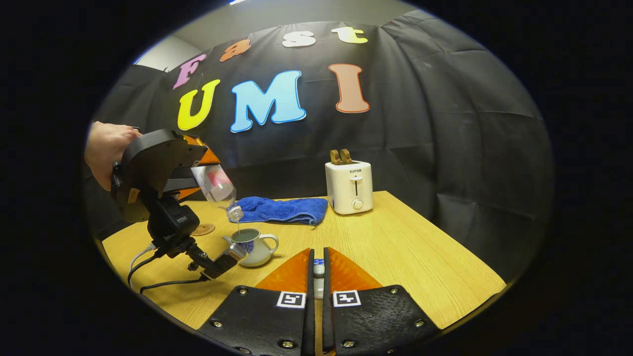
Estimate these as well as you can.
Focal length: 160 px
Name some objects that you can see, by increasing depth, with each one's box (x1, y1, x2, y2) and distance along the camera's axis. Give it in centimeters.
round wooden coaster: [191, 223, 215, 236], 38.1 cm
blue towel: [236, 197, 328, 226], 43.1 cm
white toaster: [325, 161, 373, 215], 43.8 cm
colorful wall letter: [230, 70, 306, 133], 58.1 cm
colorful wall letter: [328, 64, 369, 113], 59.4 cm

